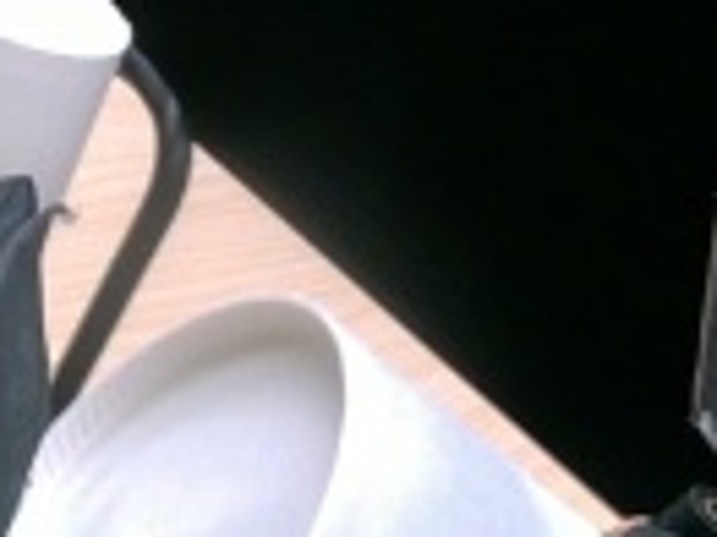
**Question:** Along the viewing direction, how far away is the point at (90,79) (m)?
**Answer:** Maybe 0.185 m.

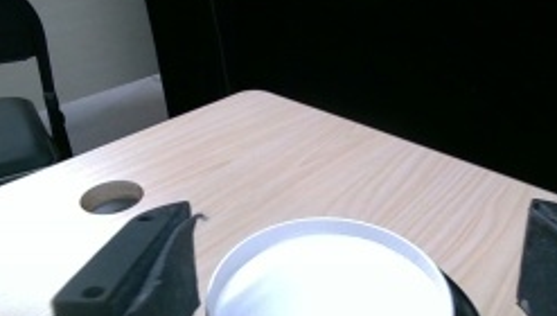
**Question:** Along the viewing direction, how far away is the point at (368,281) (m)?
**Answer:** Maybe 0.120 m.

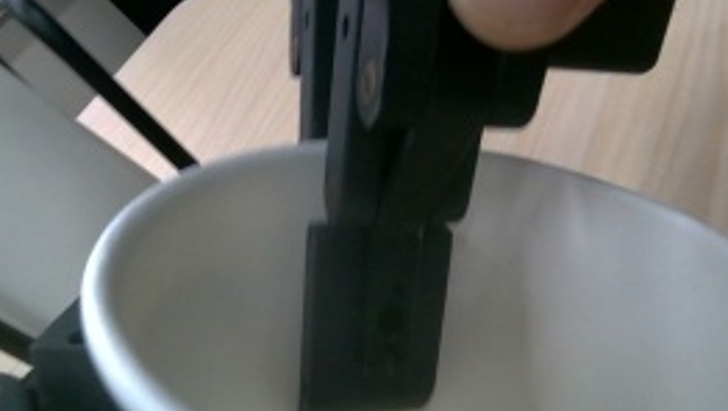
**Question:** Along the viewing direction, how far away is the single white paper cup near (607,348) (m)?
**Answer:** Maybe 0.090 m.

